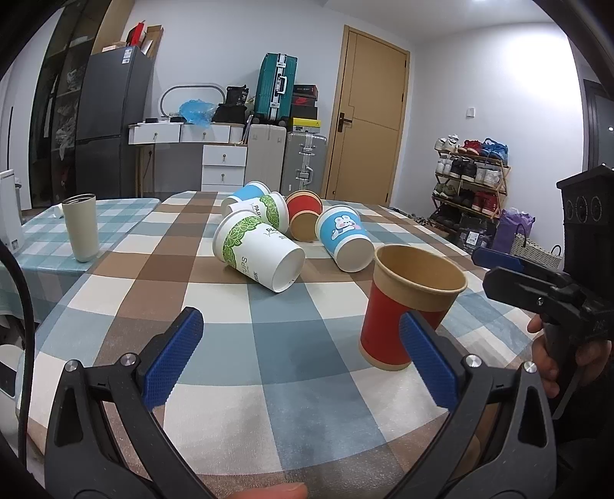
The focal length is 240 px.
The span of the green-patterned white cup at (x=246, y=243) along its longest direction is 11.6 centimetres.
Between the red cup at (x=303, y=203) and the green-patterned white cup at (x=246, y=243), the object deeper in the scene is the red cup.
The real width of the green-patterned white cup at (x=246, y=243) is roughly 6.5 centimetres.
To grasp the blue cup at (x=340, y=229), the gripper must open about 6.5 centimetres.
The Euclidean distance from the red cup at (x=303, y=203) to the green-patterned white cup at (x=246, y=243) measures 21.7 centimetres.
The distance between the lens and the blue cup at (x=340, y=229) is 35.2 centimetres.
